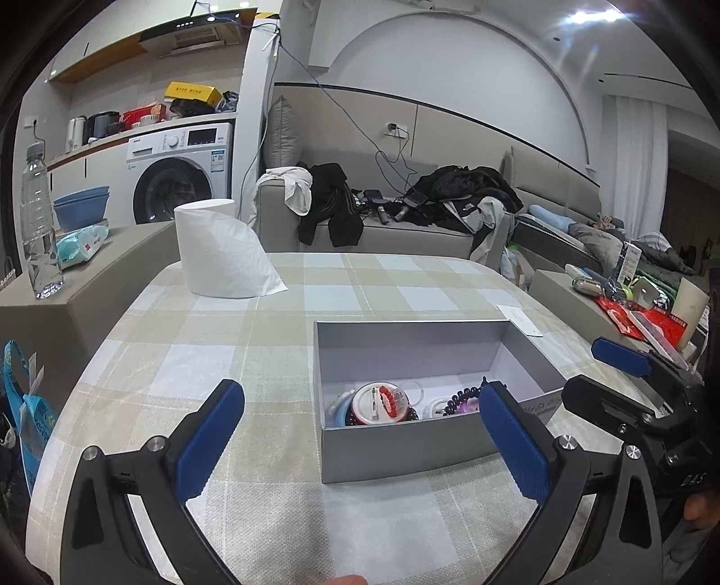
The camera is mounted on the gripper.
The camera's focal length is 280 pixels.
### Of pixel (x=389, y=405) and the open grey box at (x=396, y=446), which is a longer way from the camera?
Pixel (x=389, y=405), by depth.

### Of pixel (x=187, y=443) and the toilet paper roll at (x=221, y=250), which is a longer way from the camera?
The toilet paper roll at (x=221, y=250), by depth.

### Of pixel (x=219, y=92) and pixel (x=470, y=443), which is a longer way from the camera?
Pixel (x=219, y=92), by depth.

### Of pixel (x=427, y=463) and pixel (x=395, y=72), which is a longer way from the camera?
Pixel (x=395, y=72), by depth.

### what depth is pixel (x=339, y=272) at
Its depth is about 45.6 cm.

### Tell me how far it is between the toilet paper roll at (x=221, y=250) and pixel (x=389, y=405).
~28.2 cm

